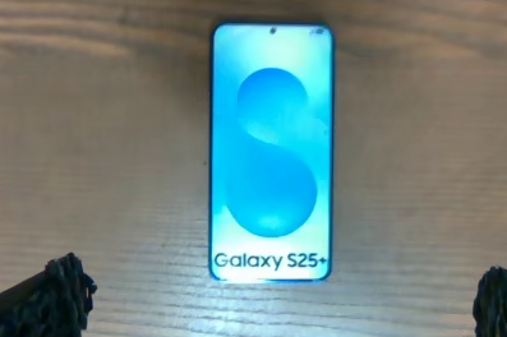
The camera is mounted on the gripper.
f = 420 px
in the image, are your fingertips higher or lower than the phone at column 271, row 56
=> Lower.
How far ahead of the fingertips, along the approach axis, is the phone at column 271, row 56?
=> Roughly 17.8 centimetres.
